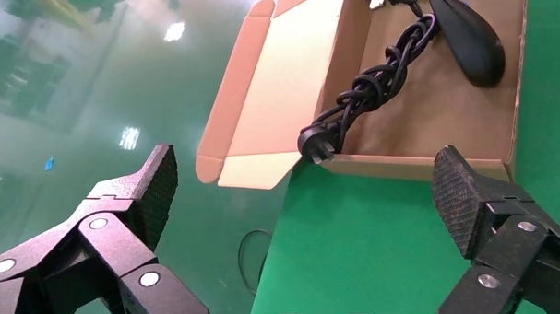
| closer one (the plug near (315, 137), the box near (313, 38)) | The plug. |
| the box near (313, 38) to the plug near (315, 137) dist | 0.189 meters. |
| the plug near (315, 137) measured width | 0.035 meters. |
